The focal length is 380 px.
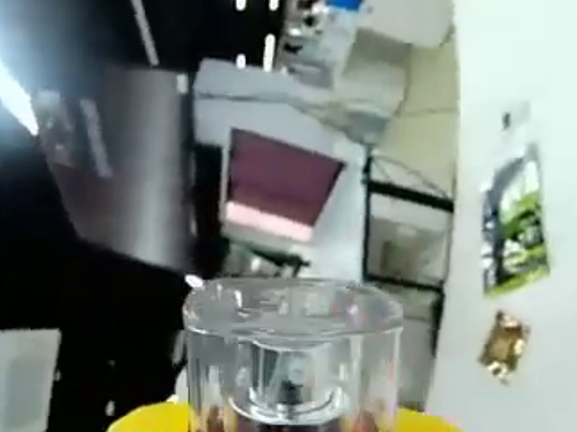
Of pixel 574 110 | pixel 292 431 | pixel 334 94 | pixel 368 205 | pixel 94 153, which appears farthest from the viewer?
pixel 334 94

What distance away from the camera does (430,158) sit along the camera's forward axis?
2535mm

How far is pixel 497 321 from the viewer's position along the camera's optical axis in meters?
0.35

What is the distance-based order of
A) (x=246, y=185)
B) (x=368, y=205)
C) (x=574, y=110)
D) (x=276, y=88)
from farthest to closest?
(x=276, y=88) → (x=246, y=185) → (x=368, y=205) → (x=574, y=110)

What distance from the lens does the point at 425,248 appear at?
84.54 inches

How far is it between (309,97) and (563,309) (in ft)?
12.80

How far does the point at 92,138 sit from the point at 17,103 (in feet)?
5.29

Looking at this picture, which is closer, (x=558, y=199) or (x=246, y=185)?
(x=558, y=199)

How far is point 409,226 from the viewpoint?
213.1cm

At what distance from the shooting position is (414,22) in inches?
96.77

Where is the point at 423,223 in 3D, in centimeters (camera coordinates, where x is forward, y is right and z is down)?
(208.9, 77.6, 3.7)

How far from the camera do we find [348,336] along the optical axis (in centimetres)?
6.6

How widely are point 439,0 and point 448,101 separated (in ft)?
2.43

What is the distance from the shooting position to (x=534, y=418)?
0.24m

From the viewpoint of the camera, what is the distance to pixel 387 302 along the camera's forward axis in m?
0.07

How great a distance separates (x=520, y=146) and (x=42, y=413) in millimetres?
3341

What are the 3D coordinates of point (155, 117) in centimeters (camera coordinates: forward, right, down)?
(57.7, -21.5, -16.2)

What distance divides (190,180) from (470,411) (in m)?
0.60

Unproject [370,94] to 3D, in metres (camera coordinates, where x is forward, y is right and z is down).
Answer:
(3.500, 0.788, -1.183)

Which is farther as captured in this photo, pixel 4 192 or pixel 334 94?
pixel 334 94

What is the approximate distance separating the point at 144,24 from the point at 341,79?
197.1 cm

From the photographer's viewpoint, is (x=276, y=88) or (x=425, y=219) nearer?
(x=425, y=219)

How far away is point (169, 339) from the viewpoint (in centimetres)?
445.8
